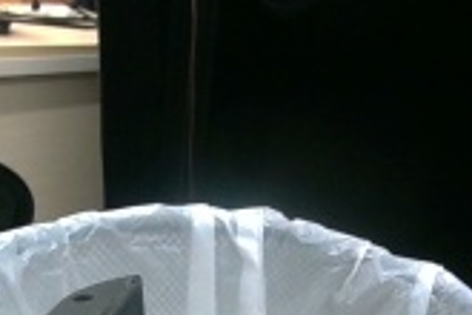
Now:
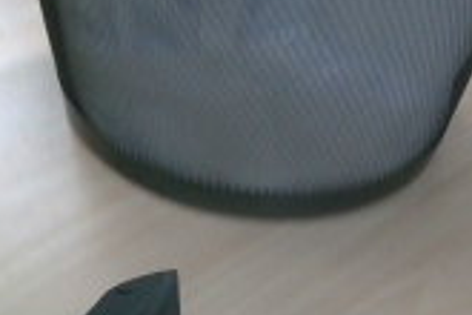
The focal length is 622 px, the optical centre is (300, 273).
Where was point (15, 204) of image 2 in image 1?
out of view
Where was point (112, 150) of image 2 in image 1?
out of view
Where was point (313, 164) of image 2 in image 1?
out of view
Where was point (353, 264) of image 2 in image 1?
out of view
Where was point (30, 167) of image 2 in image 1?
out of view
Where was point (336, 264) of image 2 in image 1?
out of view
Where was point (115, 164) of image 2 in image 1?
out of view
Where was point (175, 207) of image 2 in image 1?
out of view
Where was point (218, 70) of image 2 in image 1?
out of view
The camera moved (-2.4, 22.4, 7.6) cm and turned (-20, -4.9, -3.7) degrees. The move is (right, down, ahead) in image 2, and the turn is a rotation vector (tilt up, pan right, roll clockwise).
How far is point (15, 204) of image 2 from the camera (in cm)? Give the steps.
Match in image 1: out of view, so can't triangulate
Estimated depth ≈ 23.8 cm
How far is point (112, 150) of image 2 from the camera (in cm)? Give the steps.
Match in image 1: out of view, so can't triangulate
Estimated depth ≈ 25.0 cm
